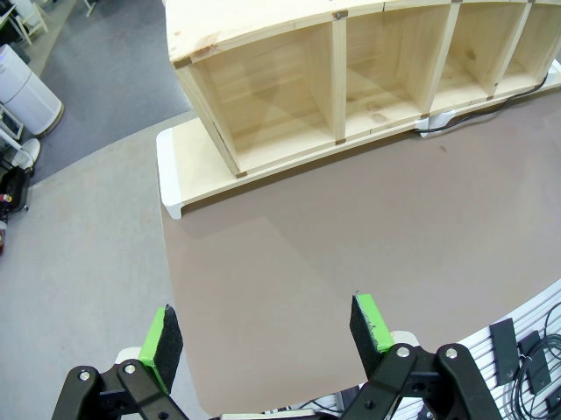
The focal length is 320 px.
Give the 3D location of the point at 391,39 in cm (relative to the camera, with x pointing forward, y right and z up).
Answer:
(54.2, 22.2, 35.0)

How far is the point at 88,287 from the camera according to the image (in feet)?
5.039

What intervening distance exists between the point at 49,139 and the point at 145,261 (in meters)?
1.557

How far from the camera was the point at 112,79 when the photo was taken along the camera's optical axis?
2181mm

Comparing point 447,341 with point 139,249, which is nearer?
point 447,341

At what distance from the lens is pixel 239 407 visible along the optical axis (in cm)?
47.2

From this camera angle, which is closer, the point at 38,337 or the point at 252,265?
the point at 252,265

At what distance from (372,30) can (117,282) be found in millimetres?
1612

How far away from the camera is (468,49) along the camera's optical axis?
552mm

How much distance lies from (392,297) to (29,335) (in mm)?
2130

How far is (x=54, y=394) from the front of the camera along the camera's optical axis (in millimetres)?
1309

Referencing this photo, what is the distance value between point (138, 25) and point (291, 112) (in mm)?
2835

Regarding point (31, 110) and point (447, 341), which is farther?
point (31, 110)

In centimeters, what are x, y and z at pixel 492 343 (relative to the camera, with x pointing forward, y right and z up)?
(55.5, 47.2, -28.7)

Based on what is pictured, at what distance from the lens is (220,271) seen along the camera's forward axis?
22.54 inches

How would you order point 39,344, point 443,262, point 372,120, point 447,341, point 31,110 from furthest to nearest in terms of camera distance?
point 31,110, point 39,344, point 372,120, point 443,262, point 447,341

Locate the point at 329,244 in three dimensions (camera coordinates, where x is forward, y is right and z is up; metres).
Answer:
(0.561, 0.087, -0.053)

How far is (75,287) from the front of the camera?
1.546 metres

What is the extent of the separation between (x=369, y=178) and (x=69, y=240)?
1845 millimetres

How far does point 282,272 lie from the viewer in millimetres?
555

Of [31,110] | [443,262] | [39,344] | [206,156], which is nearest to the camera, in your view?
[443,262]

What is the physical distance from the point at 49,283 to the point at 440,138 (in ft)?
6.939

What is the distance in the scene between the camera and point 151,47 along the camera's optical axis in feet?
7.364
